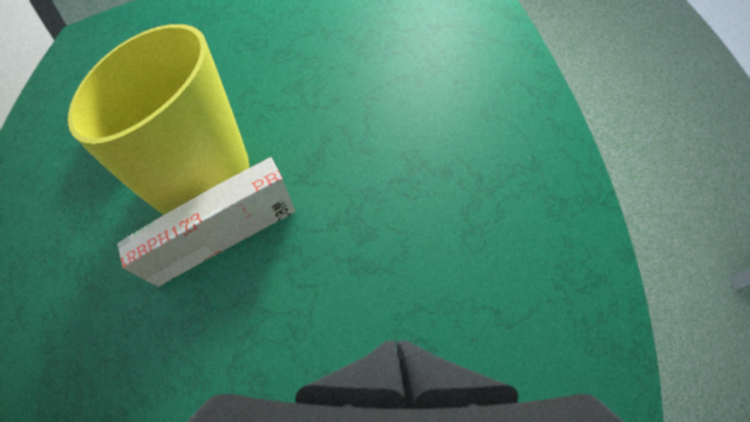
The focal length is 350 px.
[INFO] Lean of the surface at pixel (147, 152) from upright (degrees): 1 degree
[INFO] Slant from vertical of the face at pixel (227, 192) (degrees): 90 degrees
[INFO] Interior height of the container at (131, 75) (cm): 15 centimeters
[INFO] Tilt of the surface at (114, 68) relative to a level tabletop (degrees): 89 degrees
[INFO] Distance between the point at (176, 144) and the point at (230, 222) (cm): 9 centimeters
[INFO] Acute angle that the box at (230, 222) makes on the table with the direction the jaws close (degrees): 33 degrees
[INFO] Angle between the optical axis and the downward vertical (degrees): 26 degrees
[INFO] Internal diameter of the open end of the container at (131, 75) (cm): 12 centimeters
